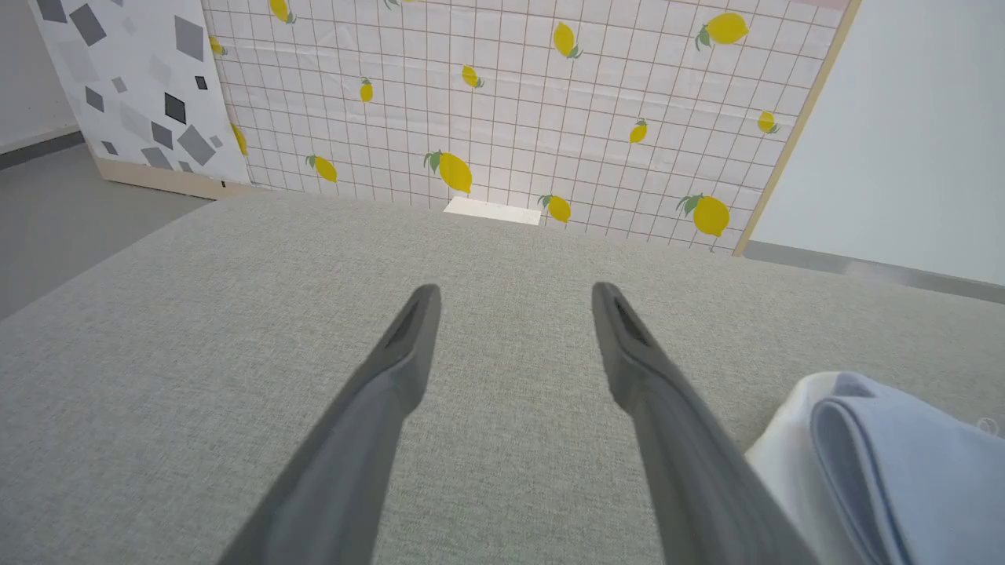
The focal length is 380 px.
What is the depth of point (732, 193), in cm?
82.1
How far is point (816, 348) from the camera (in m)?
0.271
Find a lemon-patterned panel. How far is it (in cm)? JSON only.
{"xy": [509, 101], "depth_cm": 80.0}
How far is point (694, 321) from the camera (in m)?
0.283
